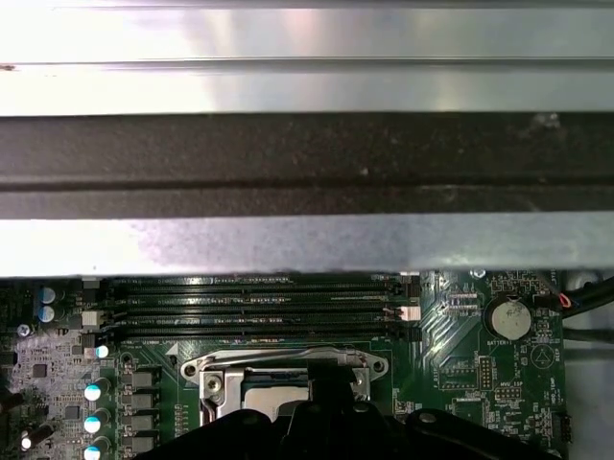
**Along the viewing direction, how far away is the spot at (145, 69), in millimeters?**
215 millimeters

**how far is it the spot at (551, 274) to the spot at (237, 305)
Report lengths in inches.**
6 inches

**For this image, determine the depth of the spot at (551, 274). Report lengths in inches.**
8 inches

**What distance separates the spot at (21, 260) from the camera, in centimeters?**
4 centimeters

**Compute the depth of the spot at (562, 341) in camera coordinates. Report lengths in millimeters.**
193 millimeters

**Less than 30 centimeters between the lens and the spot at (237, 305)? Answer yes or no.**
yes

